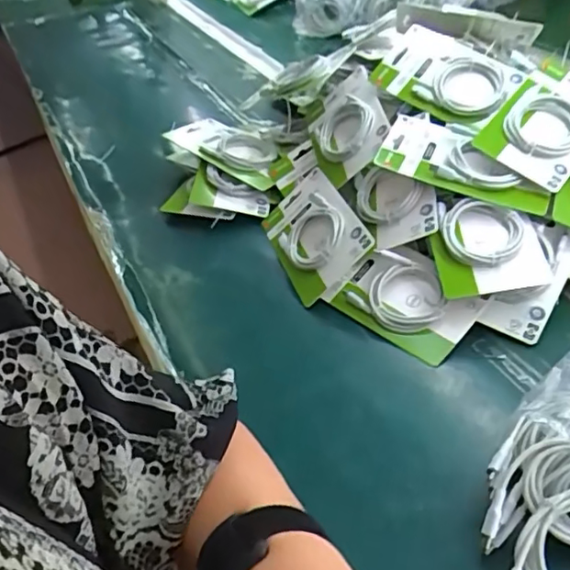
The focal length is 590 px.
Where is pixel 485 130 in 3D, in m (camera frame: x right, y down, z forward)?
(0.227, -0.174, 0.670)

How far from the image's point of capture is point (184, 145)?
2.830 ft

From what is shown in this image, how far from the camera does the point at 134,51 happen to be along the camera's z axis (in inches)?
54.74

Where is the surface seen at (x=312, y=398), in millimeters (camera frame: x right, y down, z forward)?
(26, 108, 557)

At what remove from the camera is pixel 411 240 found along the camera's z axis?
62.5 centimetres

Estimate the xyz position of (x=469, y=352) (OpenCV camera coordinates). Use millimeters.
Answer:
(180, 66, 566)

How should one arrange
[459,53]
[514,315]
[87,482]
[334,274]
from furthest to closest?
[459,53] > [334,274] > [514,315] > [87,482]

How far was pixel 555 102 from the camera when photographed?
25.44 inches

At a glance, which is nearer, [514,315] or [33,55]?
[514,315]

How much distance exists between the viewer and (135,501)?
29.4 centimetres

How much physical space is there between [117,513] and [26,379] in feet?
0.279

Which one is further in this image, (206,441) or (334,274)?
(334,274)

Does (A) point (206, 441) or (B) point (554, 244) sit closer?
(A) point (206, 441)

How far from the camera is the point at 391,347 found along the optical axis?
1.899 feet

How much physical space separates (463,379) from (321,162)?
1.110ft

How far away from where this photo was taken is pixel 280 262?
68.6cm

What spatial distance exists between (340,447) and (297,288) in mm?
212

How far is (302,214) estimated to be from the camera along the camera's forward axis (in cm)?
71.1

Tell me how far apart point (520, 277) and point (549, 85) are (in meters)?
0.265

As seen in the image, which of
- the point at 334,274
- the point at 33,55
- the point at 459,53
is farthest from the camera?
the point at 33,55

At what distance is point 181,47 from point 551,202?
0.995 meters

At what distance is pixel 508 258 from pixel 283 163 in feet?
1.111

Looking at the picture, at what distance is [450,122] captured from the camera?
2.225 feet
